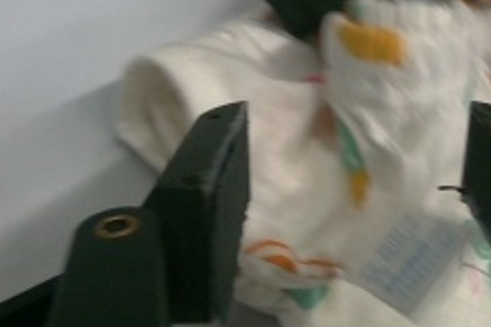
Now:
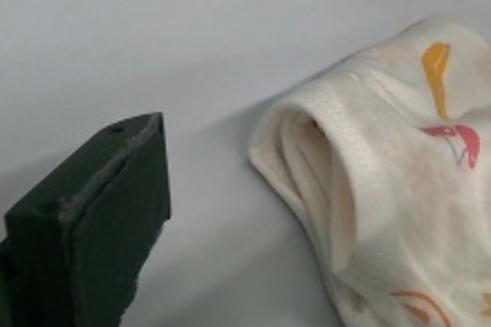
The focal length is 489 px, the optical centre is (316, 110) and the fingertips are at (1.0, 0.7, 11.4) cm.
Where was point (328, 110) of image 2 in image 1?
[181, 57]
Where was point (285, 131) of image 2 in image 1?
[153, 100]
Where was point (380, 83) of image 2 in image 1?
[251, 40]
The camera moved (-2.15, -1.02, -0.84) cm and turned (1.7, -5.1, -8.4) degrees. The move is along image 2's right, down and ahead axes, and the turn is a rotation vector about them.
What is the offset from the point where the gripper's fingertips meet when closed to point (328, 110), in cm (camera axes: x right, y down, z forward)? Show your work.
Match in image 1: (181, 57)
Lens distortion: small
Corrected for the turn = (181, 57) rotated by (-1.7, 5.1, 8.4) degrees = (235, 57)
Disparity in x = 235 - 328 = -93 px
Pixels from centre = 235 - 316 = -81 px
Depth = (focal length × move right - pixels from centre × move ahead) / disparity = (489 × (-2.15) - (-81) × (-0.84)) / (-93) = (-1051.35 - 68.04) / (-93) = -1119.39 / (-93) = 12.0 cm
Right of the camera = (x - centre x) × depth / focal length = (328 - 316) × 12.0 / 489 = 0.3 cm
Down from the camera = (y - centre y) × depth / focal length = (110 - 110) × 12.0 / 489 = 0.0 cm
From the fingertips = (right, down, depth) - fingertips = (0.3, 0.0, 12.0) - (1.0, 0.7, 11.4) = (-0.7, -0.7, 0.6) cm
If I closed now, would that point be between the fingertips? maybe
